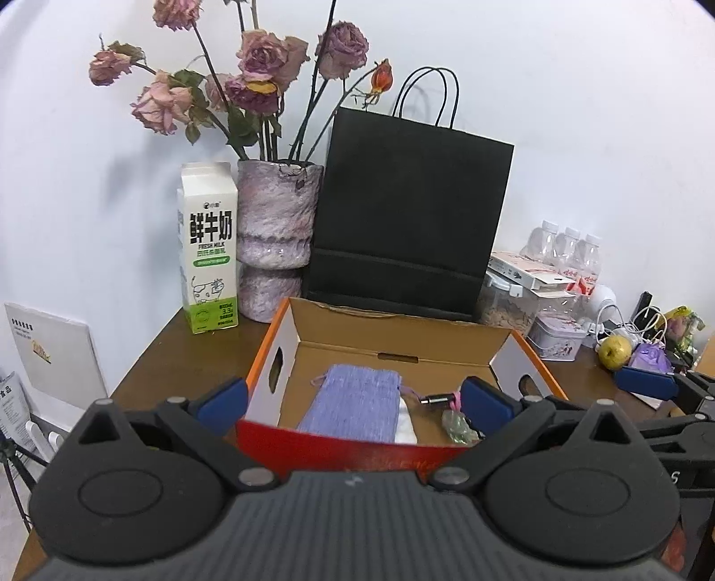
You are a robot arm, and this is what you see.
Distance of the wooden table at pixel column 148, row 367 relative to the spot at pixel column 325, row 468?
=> 262 mm
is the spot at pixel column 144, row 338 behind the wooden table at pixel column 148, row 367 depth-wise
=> Yes
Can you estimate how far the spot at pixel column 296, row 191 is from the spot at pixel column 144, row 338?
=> 506 mm
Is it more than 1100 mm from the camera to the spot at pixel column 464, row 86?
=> No
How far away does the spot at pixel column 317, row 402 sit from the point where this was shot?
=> 351 mm
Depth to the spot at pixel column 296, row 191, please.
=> 420 mm
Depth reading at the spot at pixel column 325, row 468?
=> 245 mm
